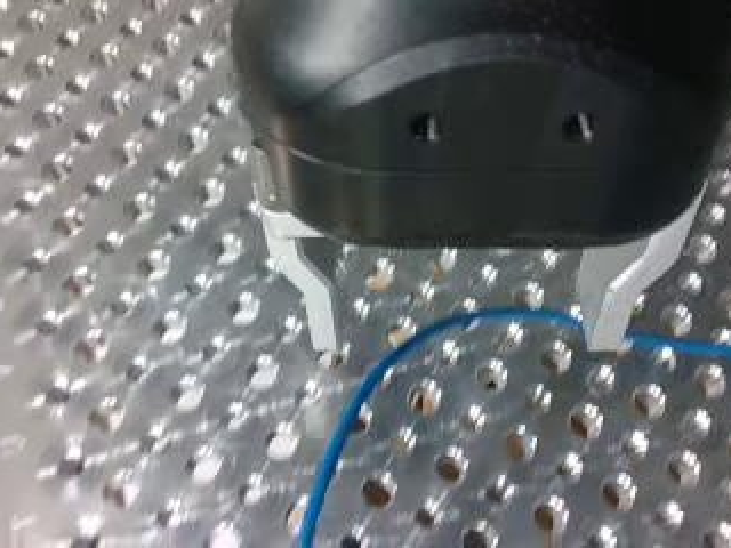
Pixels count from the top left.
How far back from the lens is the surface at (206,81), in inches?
9.2 in
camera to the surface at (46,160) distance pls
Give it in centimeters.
21.7 cm
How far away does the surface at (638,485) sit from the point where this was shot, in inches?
7.1 in
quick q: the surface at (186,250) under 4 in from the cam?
No
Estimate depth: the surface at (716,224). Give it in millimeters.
217 mm
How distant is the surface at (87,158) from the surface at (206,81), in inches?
1.8 in
